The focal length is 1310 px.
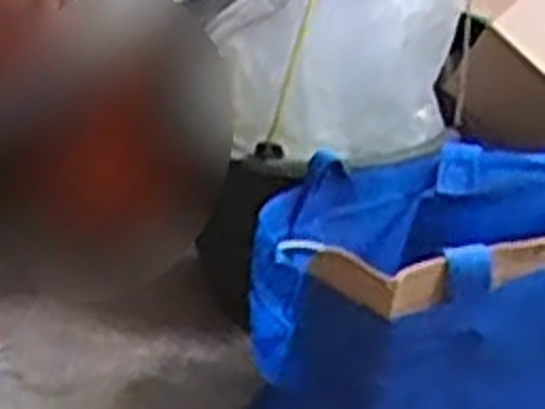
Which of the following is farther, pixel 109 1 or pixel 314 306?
pixel 109 1

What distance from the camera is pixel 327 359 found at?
91.2cm

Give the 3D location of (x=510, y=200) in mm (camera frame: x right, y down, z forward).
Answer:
(183, -3, 1008)

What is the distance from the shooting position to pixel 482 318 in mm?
847

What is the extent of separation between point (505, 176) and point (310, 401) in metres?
0.226

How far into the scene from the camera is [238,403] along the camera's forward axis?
1.059m

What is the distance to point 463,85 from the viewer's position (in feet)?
4.083

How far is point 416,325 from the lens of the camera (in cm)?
85.2

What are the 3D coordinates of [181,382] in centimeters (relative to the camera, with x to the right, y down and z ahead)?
(-7.9, 15.4, 112.9)

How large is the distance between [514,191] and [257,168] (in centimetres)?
22.0

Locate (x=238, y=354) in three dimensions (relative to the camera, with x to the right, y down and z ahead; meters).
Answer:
(-0.029, 0.130, 1.127)

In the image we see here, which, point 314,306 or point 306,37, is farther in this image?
point 306,37

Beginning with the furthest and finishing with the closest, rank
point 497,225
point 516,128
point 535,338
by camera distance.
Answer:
1. point 516,128
2. point 497,225
3. point 535,338

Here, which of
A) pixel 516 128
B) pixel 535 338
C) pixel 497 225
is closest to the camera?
pixel 535 338

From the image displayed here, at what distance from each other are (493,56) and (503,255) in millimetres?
394

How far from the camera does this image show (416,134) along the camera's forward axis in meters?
1.125

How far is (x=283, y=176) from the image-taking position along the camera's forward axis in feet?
3.569

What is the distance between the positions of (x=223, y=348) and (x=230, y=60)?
0.251m

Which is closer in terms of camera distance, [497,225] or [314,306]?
[314,306]

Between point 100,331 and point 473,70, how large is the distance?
0.419 meters

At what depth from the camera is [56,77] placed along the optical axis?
1117mm

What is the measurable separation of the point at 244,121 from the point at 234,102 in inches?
0.71

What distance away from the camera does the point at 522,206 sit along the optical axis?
100.5 cm
